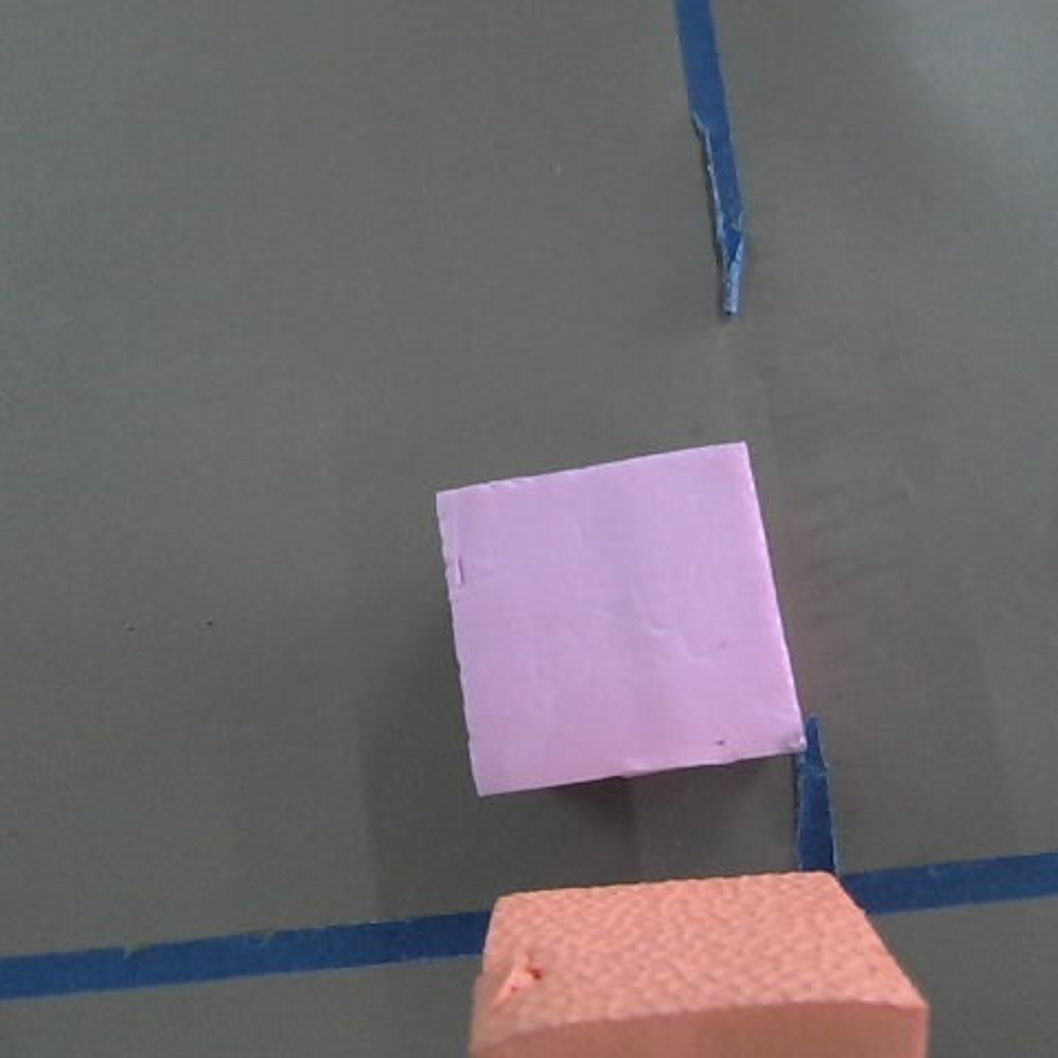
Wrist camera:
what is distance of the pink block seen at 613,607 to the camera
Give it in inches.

8 inches, roughly.

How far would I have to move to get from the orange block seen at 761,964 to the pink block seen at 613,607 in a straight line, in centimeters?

I get 8 centimeters.

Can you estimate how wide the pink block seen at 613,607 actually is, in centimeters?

About 6 centimeters.

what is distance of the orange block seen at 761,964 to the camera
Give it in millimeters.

133 millimeters or so.

